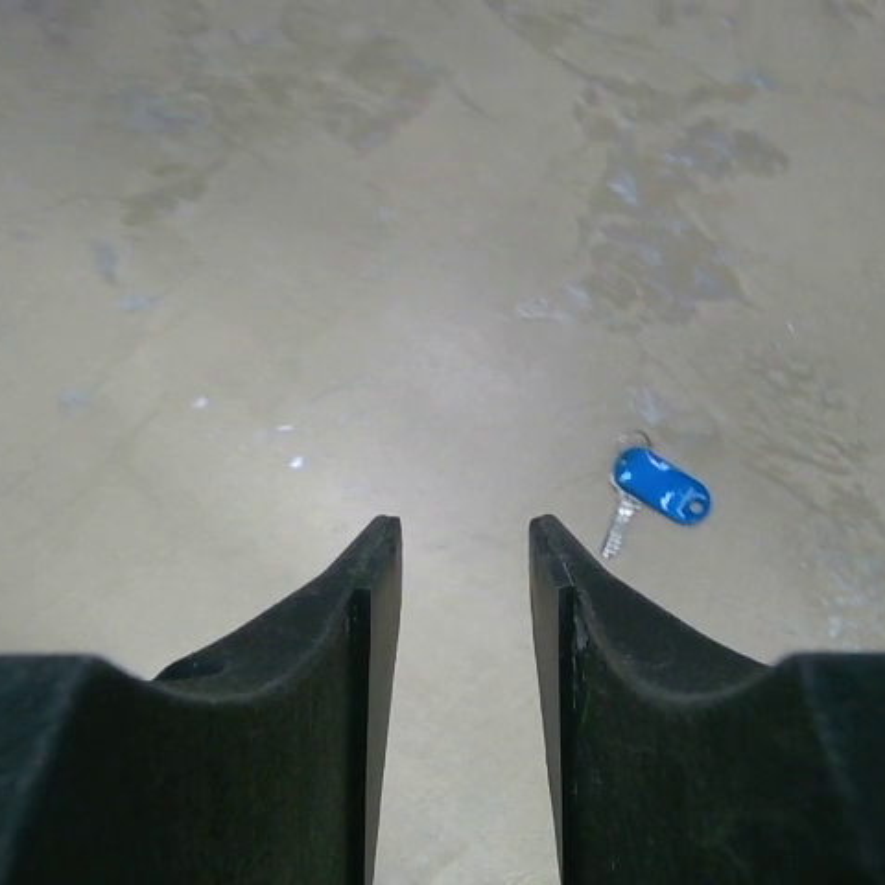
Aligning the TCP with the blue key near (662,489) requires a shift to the right.
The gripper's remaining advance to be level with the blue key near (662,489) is 0.119 m.
